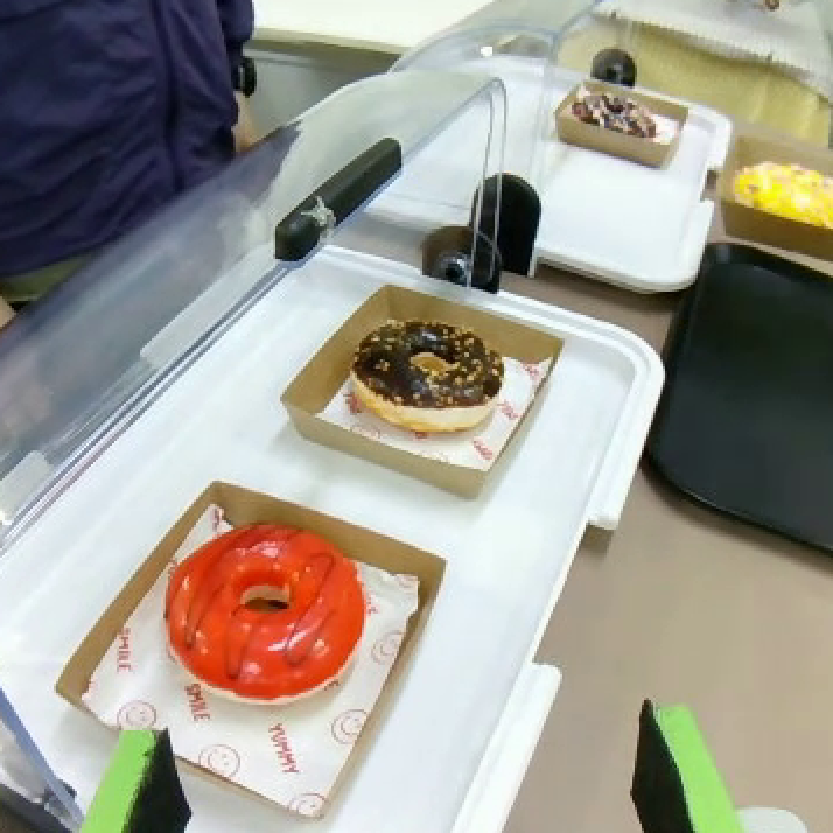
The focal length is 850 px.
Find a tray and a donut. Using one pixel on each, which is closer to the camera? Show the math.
Tray: at (817, 411), depth ≈ 54.0 cm
Donut: at (267, 598), depth ≈ 38.5 cm
Compare the depths: 38.5 < 54.0
Closer to the camera: donut
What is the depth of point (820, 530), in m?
0.463
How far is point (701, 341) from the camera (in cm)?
59.0
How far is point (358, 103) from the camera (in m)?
0.423
